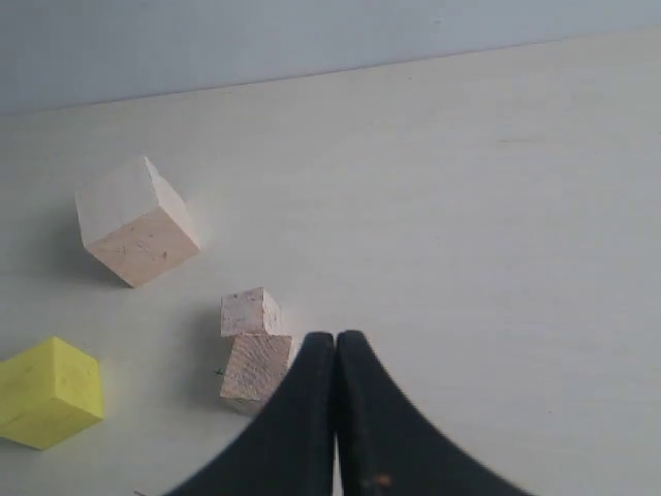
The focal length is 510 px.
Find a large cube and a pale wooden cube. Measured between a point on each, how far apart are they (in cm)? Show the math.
Large cube: pixel (52, 400), depth ≈ 40.3 cm
Pale wooden cube: pixel (136, 226), depth ≈ 47.1 cm
Difference in the image plane ≈ 14.2 cm
Depth difference = 47.1 - 40.3 = 6.8 cm
Total distance = √(difference in the image plane² + depth difference²) = √(14.2² + 6.8²) = 15.7 cm
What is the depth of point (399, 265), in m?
0.450
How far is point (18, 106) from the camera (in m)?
0.791
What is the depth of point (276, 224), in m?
0.518
